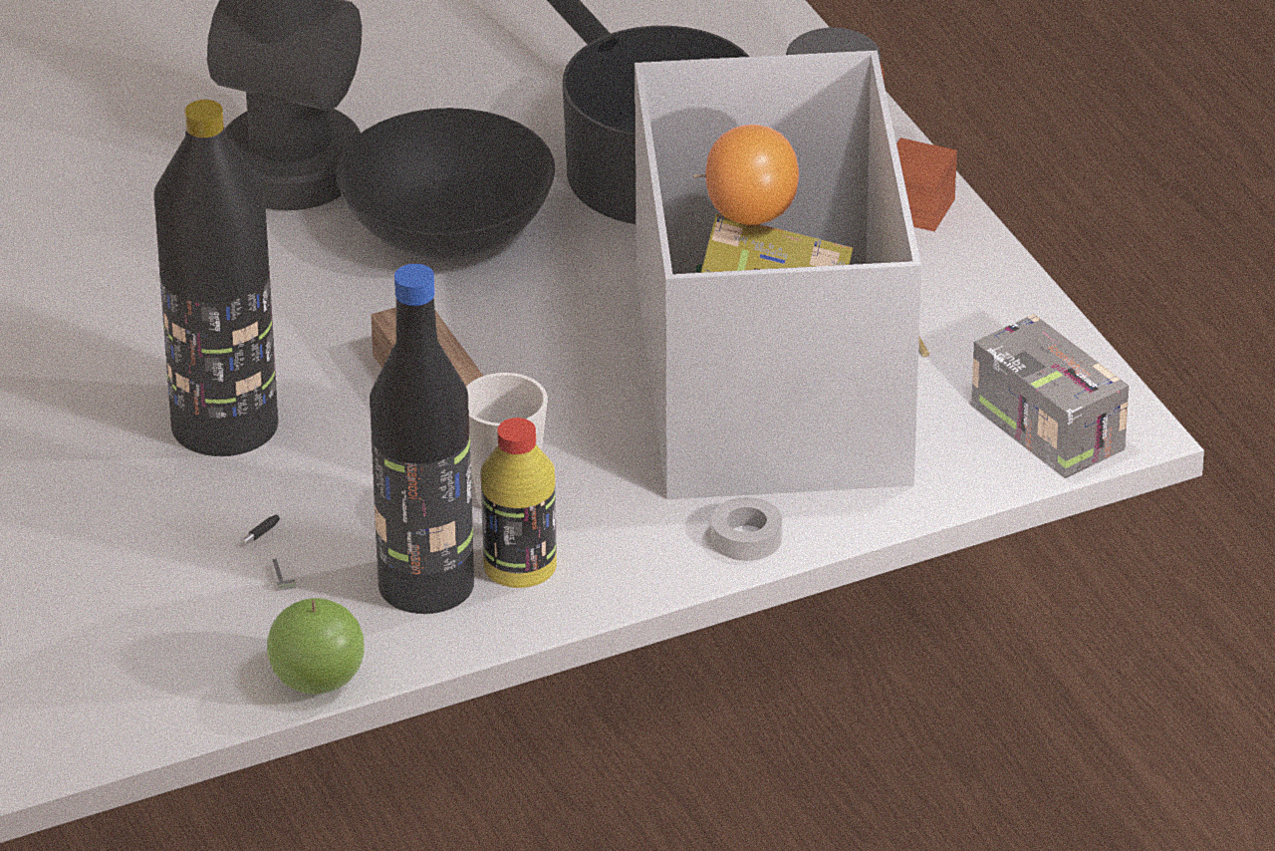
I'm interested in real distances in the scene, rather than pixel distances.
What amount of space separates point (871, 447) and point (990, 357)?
0.135 m

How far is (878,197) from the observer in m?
4.513

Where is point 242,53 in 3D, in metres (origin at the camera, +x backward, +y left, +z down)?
(-4.644, 0.335, -0.315)

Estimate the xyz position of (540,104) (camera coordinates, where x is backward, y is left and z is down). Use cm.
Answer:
(-484.0, 8.6, -28.4)

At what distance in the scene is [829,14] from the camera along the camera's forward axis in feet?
20.448

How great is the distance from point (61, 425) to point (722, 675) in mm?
1038

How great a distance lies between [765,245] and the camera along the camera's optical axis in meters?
4.475

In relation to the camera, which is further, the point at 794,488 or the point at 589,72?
the point at 589,72

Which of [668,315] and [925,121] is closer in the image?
[668,315]

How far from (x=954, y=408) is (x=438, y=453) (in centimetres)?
50.9

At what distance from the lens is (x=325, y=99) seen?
465.6cm

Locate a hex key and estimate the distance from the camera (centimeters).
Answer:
(280, 577), 431.5 centimeters

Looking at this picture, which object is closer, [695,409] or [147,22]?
[695,409]

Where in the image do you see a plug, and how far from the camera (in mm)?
(261,529), 4361 mm

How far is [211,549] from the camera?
14.281 ft

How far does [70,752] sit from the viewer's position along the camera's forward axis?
163.84 inches

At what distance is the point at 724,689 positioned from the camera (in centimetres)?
530.8

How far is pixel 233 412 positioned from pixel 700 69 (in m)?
0.478

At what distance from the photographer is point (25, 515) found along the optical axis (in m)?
4.388
